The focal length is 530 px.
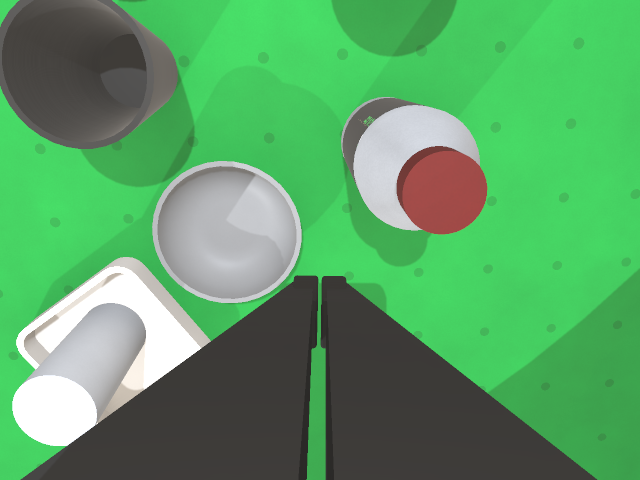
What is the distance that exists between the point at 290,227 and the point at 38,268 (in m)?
0.170

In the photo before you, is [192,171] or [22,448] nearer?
[192,171]

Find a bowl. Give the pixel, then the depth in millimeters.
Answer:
[226,232], 340 millimeters

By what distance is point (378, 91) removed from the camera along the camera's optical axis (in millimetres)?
320

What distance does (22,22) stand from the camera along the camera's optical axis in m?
0.228

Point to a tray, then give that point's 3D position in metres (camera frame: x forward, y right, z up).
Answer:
(126, 293), at (0.352, -0.129, -0.036)

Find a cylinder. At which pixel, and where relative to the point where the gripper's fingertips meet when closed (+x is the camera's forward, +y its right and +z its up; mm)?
[79,376], offset (136, -125, -56)

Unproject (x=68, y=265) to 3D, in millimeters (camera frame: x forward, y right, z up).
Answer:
(348, -166, -17)

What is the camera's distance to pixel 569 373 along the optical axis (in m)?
0.382

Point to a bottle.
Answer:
(414, 166)

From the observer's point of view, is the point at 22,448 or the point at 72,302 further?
the point at 22,448

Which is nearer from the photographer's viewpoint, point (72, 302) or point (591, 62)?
point (591, 62)

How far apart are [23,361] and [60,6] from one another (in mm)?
248

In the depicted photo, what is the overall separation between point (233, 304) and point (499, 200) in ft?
0.621

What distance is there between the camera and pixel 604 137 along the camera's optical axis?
332 millimetres

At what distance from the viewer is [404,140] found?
0.207 metres

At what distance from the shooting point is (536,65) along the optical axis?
31.8 cm

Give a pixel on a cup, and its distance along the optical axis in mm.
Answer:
(82, 70), 290 mm

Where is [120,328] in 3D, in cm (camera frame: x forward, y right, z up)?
(33.1, -12.5, -5.5)

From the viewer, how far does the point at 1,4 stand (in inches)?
11.83

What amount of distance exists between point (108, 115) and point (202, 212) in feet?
0.264

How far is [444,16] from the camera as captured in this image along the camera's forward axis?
1.011ft
